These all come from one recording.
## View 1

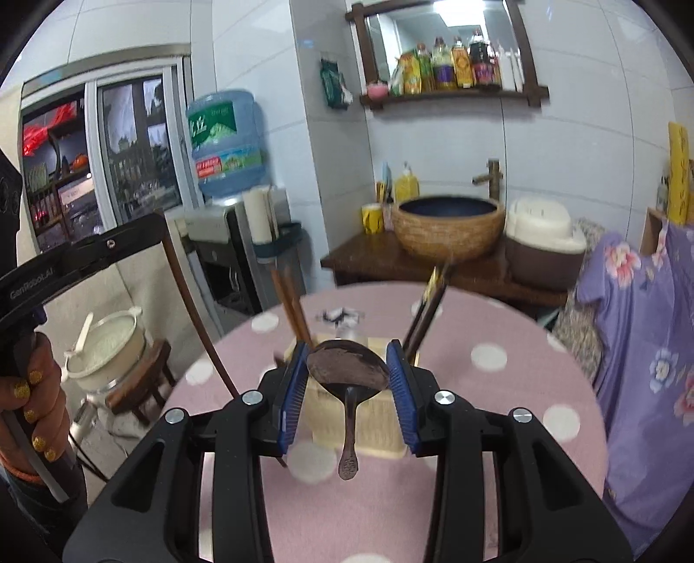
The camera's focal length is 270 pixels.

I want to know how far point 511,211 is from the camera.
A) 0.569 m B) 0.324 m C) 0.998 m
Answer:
A
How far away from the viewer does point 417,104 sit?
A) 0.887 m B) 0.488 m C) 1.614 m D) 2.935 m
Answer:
A
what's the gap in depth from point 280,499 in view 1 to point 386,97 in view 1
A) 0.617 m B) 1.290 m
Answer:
A
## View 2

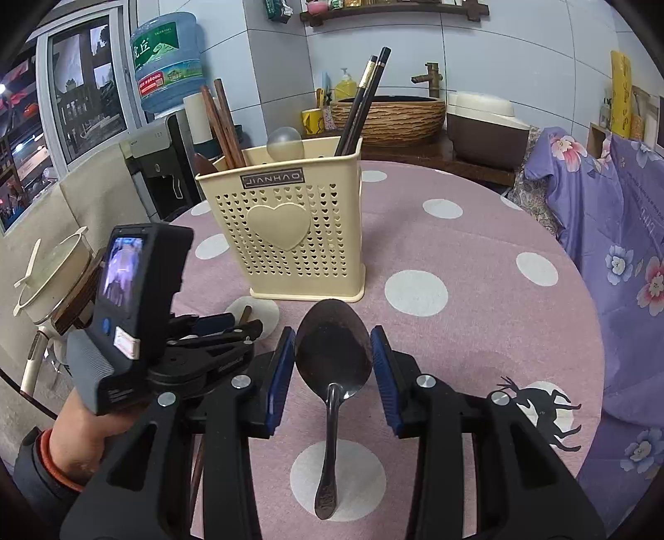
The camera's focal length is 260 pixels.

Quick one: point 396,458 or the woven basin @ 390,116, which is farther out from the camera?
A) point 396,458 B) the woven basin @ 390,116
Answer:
B
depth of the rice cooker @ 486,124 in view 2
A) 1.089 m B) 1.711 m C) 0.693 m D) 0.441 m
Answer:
D
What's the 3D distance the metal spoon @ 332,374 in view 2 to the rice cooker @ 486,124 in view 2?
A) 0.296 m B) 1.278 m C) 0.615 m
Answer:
C
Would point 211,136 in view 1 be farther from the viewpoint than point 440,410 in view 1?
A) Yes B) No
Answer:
A
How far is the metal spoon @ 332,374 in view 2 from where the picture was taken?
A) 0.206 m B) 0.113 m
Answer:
B
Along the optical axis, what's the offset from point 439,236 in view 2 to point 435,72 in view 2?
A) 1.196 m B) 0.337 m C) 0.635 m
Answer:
B
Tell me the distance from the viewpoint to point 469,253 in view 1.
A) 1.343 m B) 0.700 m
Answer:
B
